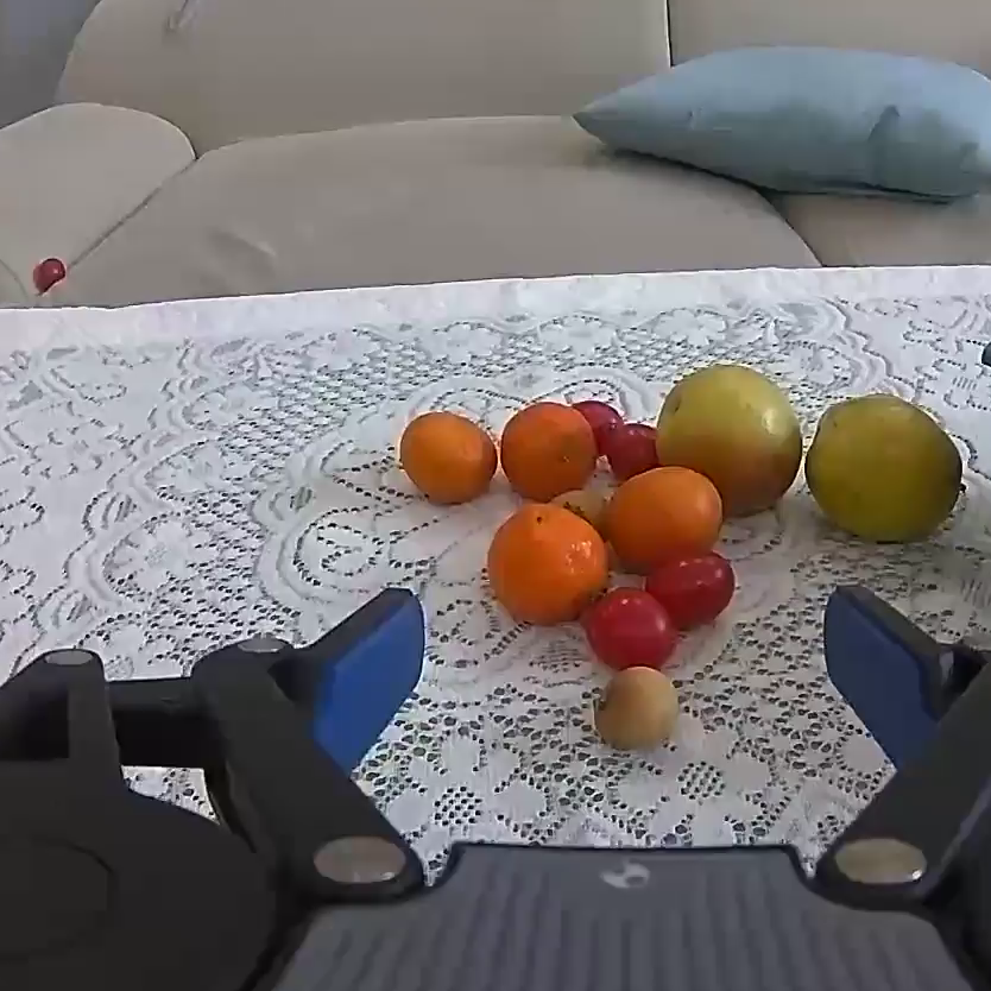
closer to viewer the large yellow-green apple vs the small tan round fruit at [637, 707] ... small tan round fruit
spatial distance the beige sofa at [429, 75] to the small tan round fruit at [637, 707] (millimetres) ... 1176
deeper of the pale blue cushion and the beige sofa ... beige sofa
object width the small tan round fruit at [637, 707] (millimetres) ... 27
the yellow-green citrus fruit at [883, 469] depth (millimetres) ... 357
